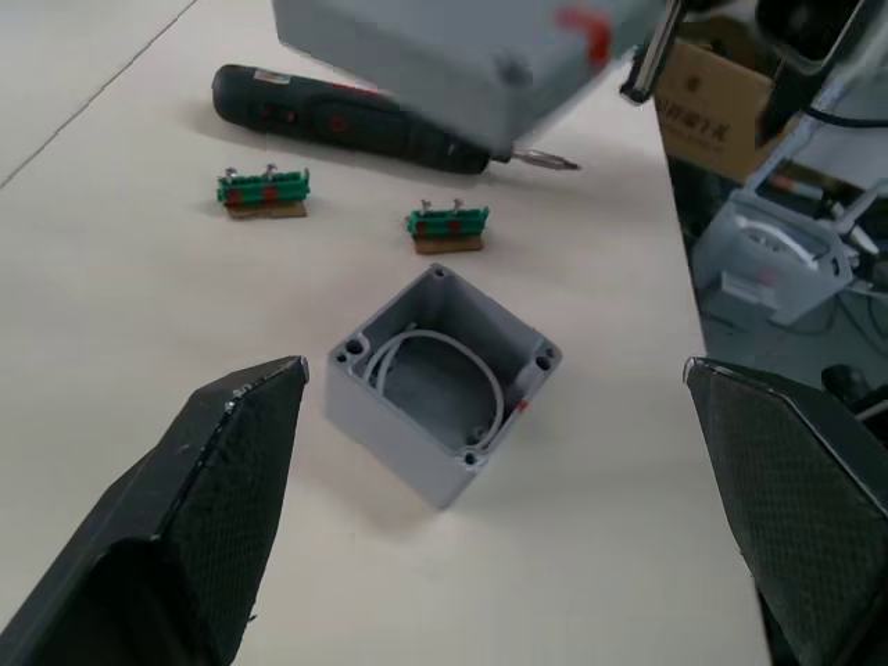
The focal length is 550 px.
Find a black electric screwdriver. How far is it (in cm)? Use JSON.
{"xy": [264, 100], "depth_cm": 31.2}
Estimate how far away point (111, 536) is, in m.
0.06
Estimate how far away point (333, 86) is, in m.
0.32
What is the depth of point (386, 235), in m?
0.31
